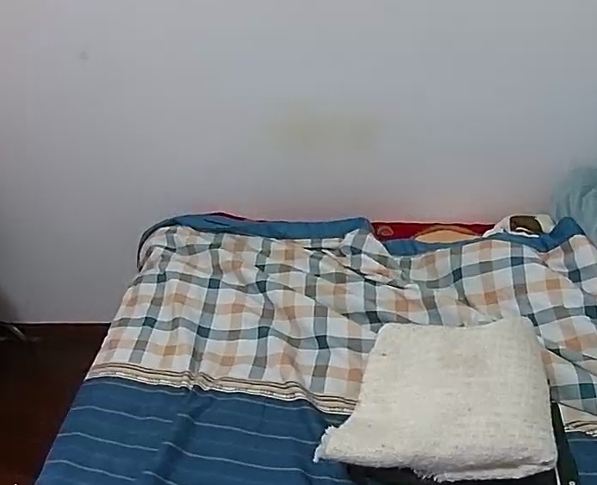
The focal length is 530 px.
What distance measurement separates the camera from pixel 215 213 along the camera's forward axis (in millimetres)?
1318

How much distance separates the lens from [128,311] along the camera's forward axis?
41.96 inches

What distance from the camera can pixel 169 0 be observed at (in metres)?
1.044

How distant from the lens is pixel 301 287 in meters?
1.059

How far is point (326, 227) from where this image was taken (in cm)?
118.8

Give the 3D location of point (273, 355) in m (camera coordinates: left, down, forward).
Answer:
(0.046, 0.201, 0.930)

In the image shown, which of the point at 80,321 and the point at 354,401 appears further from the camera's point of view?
the point at 80,321

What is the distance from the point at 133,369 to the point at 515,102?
93.6cm

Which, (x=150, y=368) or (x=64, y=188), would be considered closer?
(x=150, y=368)

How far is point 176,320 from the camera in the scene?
1025mm

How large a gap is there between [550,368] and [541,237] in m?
0.323

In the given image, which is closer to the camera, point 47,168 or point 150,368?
point 150,368

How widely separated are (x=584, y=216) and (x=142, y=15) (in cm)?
102.7

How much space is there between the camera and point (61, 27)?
1108mm

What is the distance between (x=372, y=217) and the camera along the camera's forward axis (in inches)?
49.10

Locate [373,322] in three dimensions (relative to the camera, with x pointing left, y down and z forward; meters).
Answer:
(-0.139, 0.148, 0.962)

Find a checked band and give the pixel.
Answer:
[270,299]

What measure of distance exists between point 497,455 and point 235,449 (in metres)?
0.416
